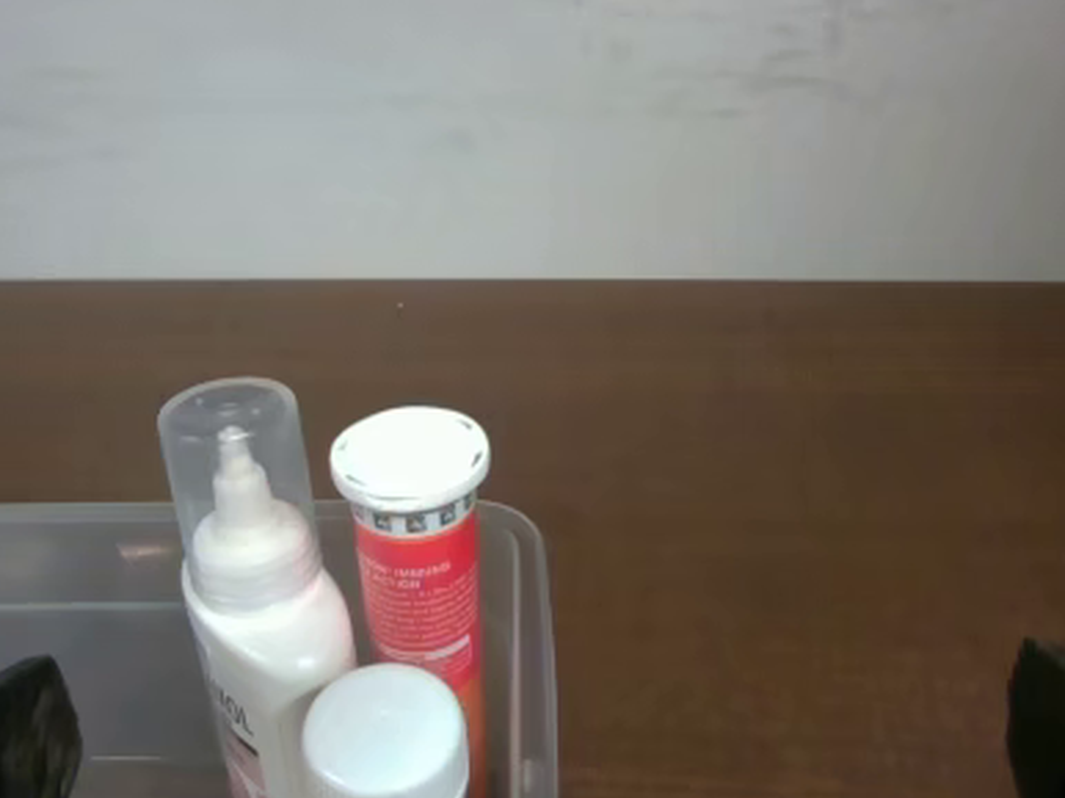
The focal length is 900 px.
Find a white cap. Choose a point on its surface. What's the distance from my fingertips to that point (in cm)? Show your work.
Where the fingertips would meet: pixel (503, 706), depth ≈ 9.5 cm
White cap: pixel (387, 749), depth ≈ 15.8 cm
Ahead = object depth − fingertip depth = 15.8 − 9.5 = 6.3 cm
Right of the fingertips ≈ -2.1 cm
Down from the fingertips ≈ 3.1 cm
Straight-line distance = √(ahead² + right² + down²) = √(6.3² + (-2.1)² + 3.1²) = 7.3 cm
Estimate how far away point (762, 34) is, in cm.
55.9
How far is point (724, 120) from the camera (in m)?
0.586
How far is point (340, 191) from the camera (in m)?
0.625
